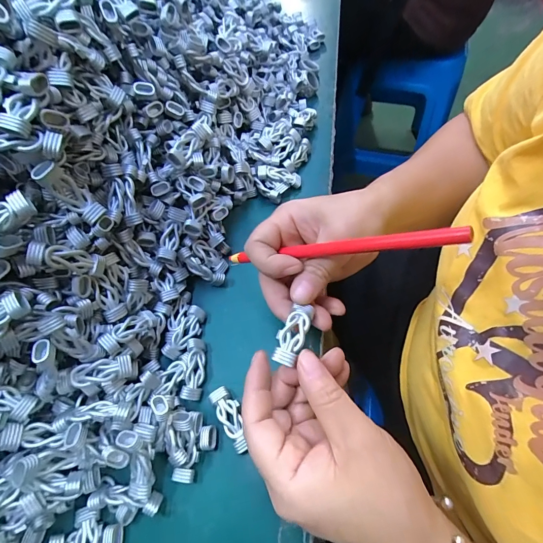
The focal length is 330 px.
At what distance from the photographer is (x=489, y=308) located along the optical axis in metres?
0.206

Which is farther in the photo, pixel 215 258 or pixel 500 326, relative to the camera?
pixel 215 258

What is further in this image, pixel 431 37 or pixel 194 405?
pixel 431 37

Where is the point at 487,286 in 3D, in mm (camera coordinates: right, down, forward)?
(136, 10, 210)

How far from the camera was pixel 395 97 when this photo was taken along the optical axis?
110.4 cm

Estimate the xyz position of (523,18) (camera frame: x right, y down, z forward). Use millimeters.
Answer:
(1127, -1131, 1489)

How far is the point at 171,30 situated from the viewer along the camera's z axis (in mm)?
270

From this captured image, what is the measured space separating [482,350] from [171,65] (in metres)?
0.314

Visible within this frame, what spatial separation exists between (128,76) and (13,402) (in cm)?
25.1

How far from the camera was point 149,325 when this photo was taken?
0.256m

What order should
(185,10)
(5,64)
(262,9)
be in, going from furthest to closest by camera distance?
(262,9)
(185,10)
(5,64)

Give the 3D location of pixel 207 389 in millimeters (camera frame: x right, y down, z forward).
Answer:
(-49, 91, 256)

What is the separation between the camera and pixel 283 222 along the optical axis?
0.231 metres

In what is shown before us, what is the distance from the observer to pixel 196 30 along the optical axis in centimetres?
31.0

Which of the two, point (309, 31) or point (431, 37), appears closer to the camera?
point (309, 31)

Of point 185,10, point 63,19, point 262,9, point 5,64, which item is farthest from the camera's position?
point 262,9

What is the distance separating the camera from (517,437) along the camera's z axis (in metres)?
0.158

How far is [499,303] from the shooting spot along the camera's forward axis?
20.2 cm

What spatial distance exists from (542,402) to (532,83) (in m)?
0.195

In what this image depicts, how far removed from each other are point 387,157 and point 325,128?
0.778 m

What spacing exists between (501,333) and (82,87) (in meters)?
0.318

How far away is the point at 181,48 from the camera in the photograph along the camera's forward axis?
0.272m

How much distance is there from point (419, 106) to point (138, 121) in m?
1.188
